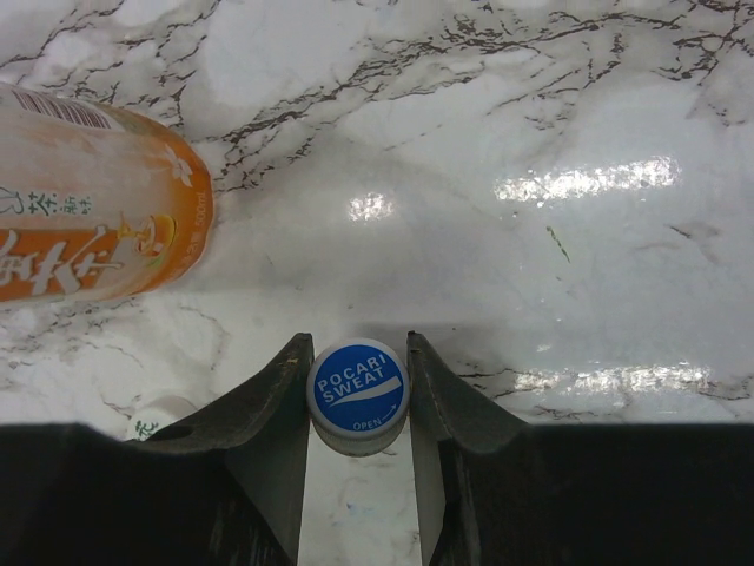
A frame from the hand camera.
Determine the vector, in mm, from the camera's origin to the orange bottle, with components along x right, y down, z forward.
[-72, -24, 120]
